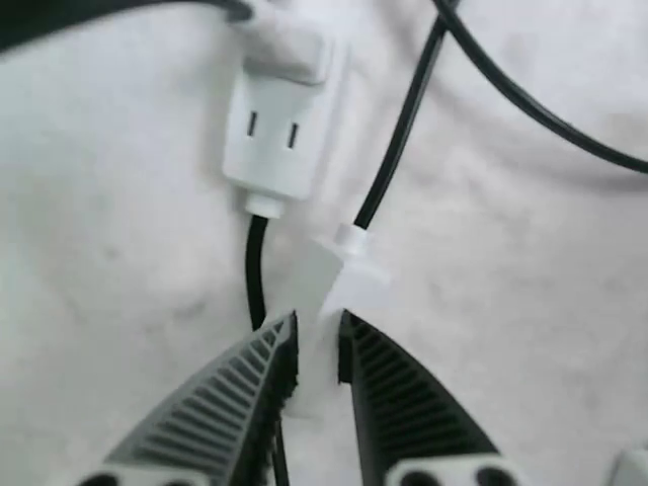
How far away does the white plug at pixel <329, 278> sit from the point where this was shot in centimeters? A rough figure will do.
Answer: 13cm.
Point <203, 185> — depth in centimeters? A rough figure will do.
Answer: 15cm.
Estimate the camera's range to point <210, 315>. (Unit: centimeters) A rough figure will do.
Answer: 16cm.
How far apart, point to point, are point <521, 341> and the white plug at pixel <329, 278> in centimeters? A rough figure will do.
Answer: 7cm.
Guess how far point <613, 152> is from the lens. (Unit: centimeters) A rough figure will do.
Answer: 13cm.
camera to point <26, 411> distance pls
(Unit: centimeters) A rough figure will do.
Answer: 18cm.
